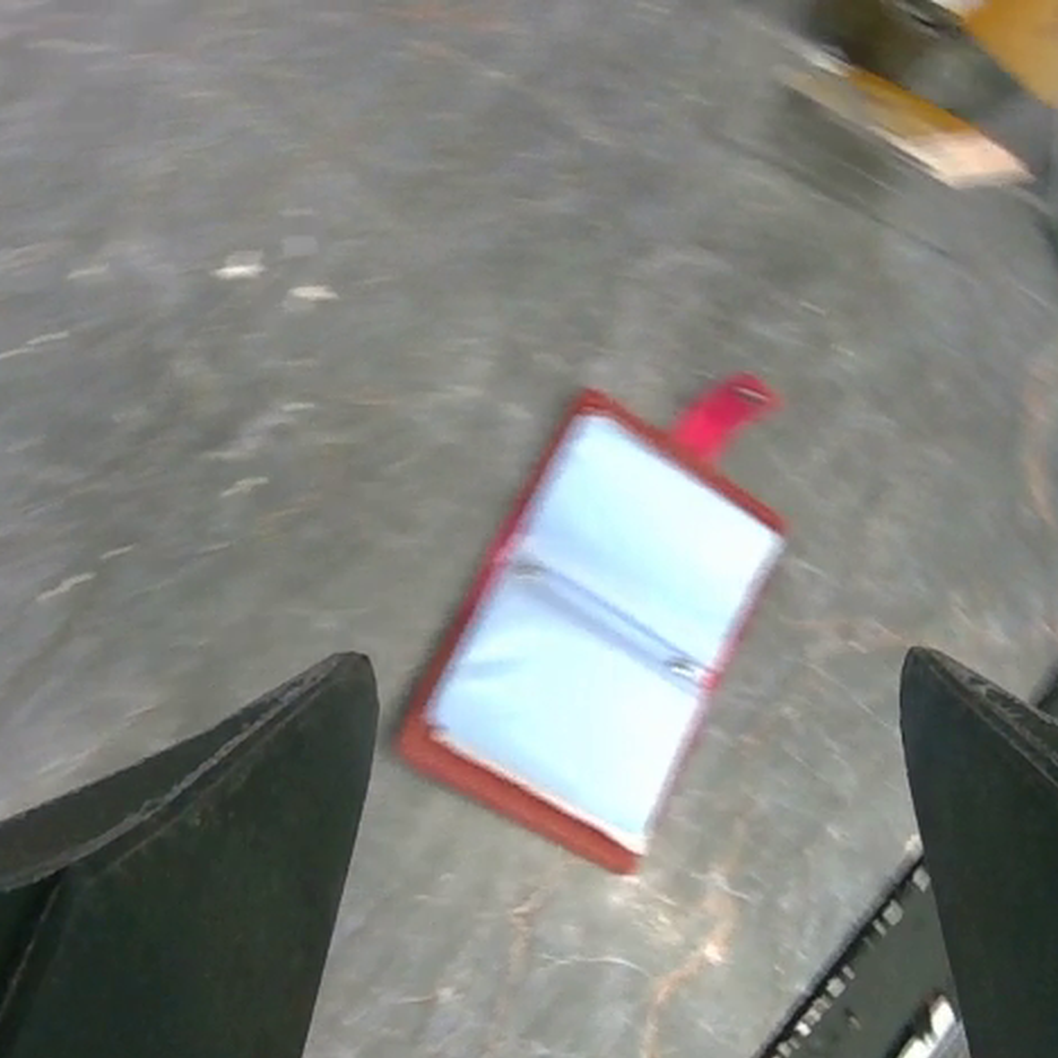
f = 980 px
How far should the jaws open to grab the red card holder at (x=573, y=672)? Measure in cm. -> 10.4 centimetres
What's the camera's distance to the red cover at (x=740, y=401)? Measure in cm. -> 42.0 centimetres
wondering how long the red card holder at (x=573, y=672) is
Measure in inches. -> 7.3 inches
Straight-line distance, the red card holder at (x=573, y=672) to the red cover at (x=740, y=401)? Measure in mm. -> 141 millimetres
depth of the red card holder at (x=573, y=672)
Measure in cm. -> 35.9 centimetres
